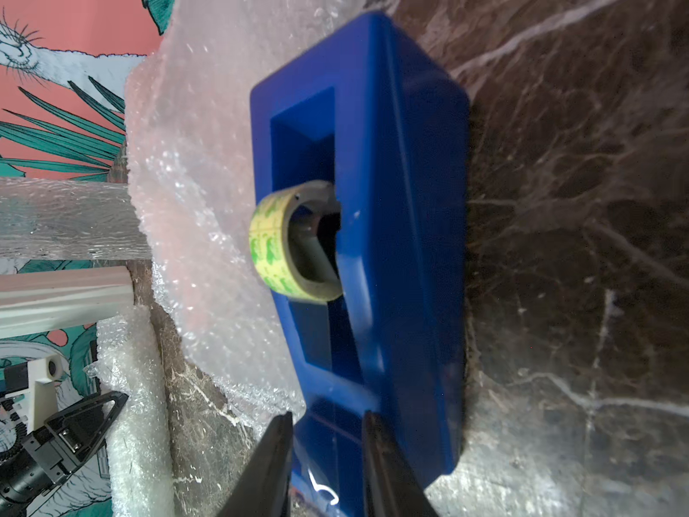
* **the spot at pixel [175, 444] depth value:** 36.2 centimetres.
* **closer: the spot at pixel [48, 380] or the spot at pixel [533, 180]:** The spot at pixel [533, 180].
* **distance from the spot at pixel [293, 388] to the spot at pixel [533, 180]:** 12.4 centimetres.
